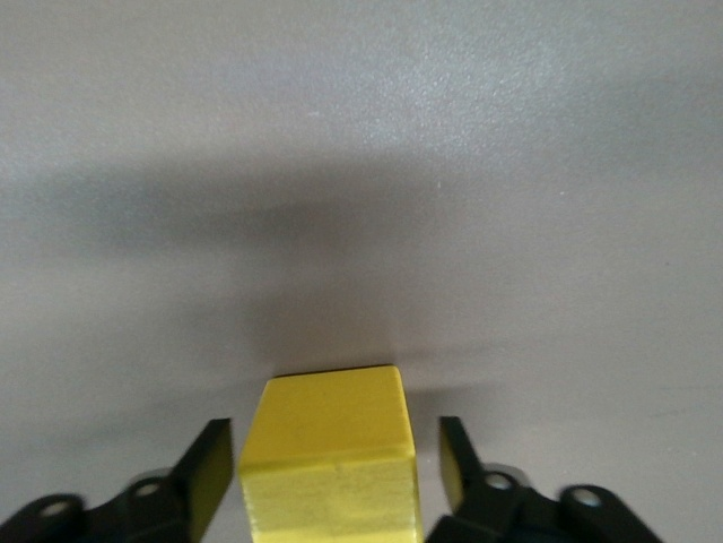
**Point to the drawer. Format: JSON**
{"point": null}

**Point to a can, then give the depth in mm. Format: JSON**
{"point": null, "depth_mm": null}

**Measure how far the yellow block at column 334, row 424 is from the gripper's fingertips. I need it in mm. Format: JSON**
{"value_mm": 36}

